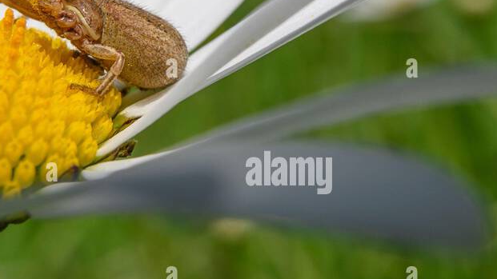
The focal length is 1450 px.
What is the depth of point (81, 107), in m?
0.057
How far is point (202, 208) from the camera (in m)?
0.039
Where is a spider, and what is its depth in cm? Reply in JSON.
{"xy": [79, 24], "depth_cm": 6.1}
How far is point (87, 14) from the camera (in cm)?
6.1
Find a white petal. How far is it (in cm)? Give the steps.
Pixel: (344, 210)
Edges: (35, 204), (478, 204)
Size in the image = 478 - 35 = 443 px
Real size ≈ 1.2 cm
Depth = focal length * real size / size in the image = 1450 * 1.2 / 443 = 3.9 cm
